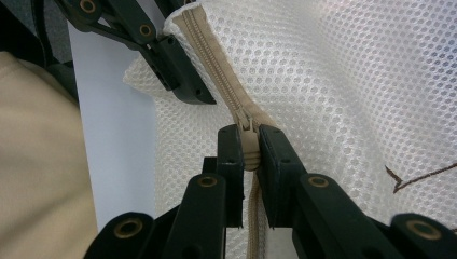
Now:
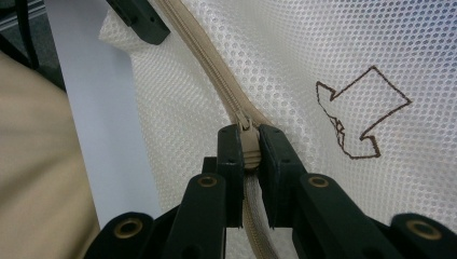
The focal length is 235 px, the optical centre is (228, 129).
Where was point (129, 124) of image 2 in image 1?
[153, 184]
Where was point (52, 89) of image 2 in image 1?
[66, 106]
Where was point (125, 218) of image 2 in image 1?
on the gripper
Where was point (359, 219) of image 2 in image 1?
on the gripper
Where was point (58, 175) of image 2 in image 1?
[66, 216]
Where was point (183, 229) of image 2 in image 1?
on the gripper
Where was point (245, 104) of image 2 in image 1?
moved
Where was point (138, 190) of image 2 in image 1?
out of view
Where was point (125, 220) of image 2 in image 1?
on the gripper
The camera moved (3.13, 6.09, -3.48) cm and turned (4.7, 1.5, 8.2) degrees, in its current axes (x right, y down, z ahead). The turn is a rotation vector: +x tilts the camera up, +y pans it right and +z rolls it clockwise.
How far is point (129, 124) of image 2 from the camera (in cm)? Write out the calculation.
Same point in image 1: (153, 184)
Lens distortion: small
Without the rotation = (153, 184) rotated by (-4.7, -1.5, -8.2) degrees = (155, 216)
Shift in y = 216 - 124 = 92 px
Pixels from centre = 216 - 129 = 87 px
Depth = (focal length · move down - pixels from centre · move ahead) / shift = (235 · 6.09 - 87 · (-3.48)) / 92 = (1431.15 - (-302.76)) / 92 = 1733.91 / 92 = 18.8 cm
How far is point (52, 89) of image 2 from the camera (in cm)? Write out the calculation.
Same point in image 1: (66, 106)
Lens distortion: small
Without the rotation = (66, 106) rotated by (-4.7, -1.5, -8.2) degrees = (57, 149)
Shift in y = 149 - 89 = 60 px
Pixels from centre = 149 - 129 = 20 px
Depth = (focal length · move down - pixels from centre · move ahead) / shift = (235 · 6.09 - 20 · (-3.48)) / 60 = (1431.15 - (-69.6)) / 60 = 1500.75 / 60 = 25.0 cm
